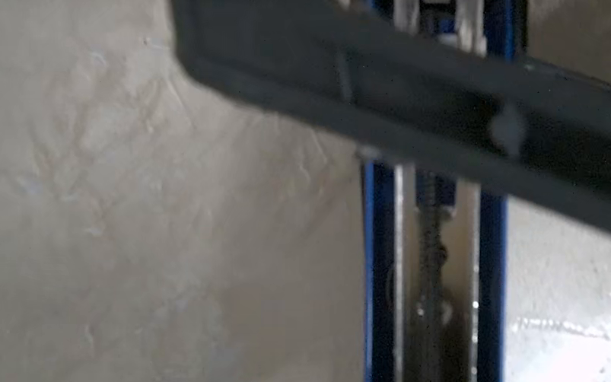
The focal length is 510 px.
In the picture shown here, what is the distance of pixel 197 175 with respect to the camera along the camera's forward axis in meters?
0.126

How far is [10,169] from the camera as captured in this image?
129mm

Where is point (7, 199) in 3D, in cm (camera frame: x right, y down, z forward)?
(-6.1, 0.2, 12.9)

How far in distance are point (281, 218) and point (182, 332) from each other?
0.106 ft

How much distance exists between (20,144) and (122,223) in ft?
0.085

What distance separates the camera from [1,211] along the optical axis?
0.129m

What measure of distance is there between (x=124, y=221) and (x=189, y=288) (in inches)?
0.78

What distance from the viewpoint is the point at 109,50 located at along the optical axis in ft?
0.415

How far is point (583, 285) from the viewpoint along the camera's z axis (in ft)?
0.396

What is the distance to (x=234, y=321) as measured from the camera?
0.415ft

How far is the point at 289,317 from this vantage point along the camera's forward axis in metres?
0.126

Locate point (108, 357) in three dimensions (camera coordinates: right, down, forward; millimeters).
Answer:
(-41, 35, 129)

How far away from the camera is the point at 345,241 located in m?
0.124

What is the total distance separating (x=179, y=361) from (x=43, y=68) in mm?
67

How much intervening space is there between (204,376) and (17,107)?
68 mm

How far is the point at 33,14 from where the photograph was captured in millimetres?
127

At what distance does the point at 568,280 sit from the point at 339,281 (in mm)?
59

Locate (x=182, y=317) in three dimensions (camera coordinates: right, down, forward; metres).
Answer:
(-0.026, 0.027, 0.127)
